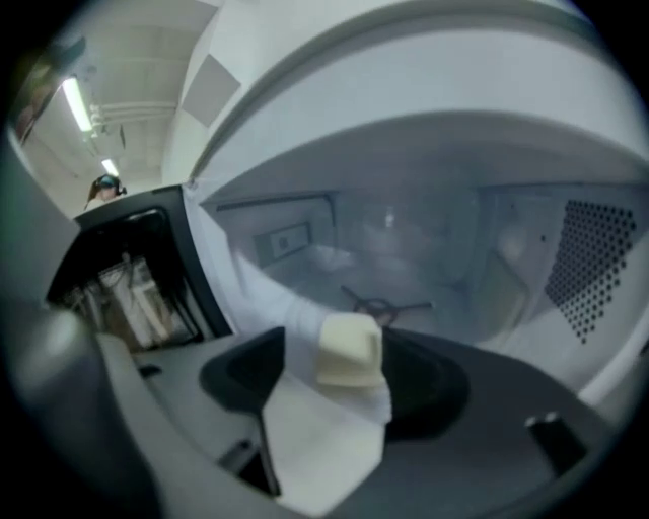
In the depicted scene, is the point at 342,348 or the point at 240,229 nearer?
the point at 342,348

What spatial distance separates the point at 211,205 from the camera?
0.14 meters

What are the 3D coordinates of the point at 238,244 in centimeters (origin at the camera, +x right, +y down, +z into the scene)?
(-11.8, -1.4, 18.7)

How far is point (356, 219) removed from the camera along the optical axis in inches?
12.89

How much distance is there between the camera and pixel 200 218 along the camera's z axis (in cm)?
13.7

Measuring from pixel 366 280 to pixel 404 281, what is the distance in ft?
0.23

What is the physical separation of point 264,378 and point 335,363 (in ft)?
0.23

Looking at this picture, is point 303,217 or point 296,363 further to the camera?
point 303,217

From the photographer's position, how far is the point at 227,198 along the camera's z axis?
0.475 ft

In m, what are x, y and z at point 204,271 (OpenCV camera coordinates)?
(-0.147, 0.019, 0.154)

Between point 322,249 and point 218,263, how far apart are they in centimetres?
22.4

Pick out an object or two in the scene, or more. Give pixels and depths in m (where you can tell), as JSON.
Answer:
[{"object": "turntable hub", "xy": [379, 303], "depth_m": 0.227}, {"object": "perforated vent", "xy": [592, 273]}]

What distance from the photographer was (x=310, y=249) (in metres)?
0.33

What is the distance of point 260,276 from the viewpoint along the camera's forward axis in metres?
0.23

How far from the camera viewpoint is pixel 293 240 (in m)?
0.29

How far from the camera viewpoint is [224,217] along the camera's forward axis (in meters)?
0.15

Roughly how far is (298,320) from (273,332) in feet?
0.45

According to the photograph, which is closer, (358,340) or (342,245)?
(358,340)
